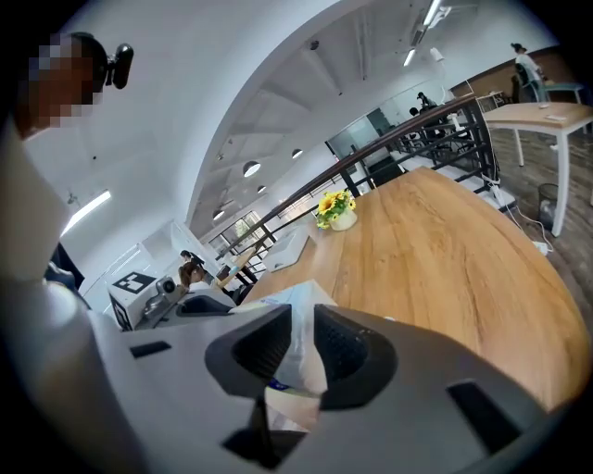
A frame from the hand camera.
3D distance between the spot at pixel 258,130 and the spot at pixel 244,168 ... 2.18 meters
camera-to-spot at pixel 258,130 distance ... 4.09 meters
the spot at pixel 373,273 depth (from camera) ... 0.32 meters
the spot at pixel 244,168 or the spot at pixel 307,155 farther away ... The spot at pixel 307,155
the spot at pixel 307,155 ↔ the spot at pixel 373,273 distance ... 6.87 meters
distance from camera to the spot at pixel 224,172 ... 4.66 meters
